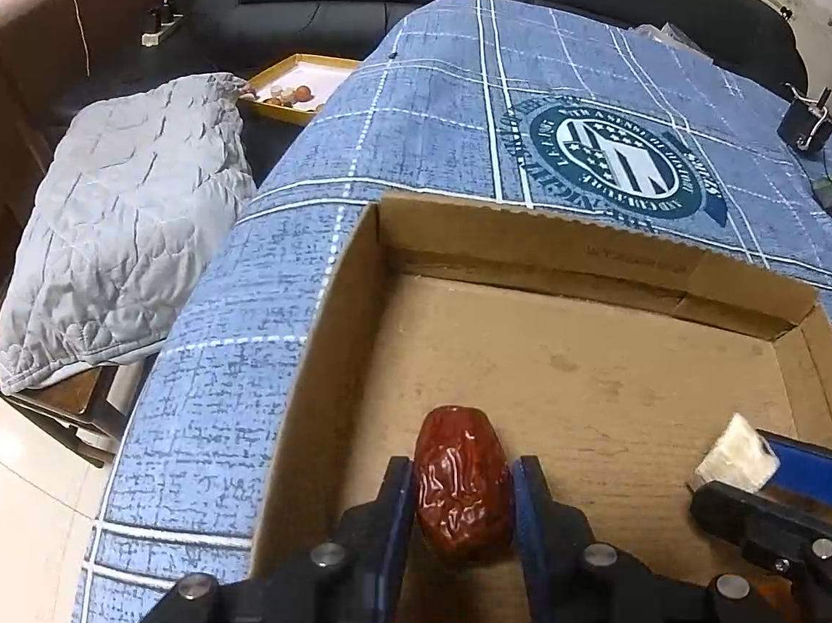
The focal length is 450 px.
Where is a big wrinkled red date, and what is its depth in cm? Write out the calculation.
Location: (461, 468)
Edges: (417, 487), (511, 480)
Apparent size = sqrt((511 - 417)^2 + (487 - 480)^2) = 94 px
Actual size ≈ 2.4 cm
Depth = focal length * actual size / apparent size = 450 * 2.4 / 94 = 11.5 cm
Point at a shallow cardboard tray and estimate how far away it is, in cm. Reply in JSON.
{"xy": [606, 350], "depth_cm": 16.3}
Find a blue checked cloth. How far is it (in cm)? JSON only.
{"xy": [482, 98], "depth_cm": 25.6}
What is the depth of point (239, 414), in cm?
12.5
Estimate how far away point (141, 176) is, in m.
0.42
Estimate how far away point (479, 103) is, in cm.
25.1
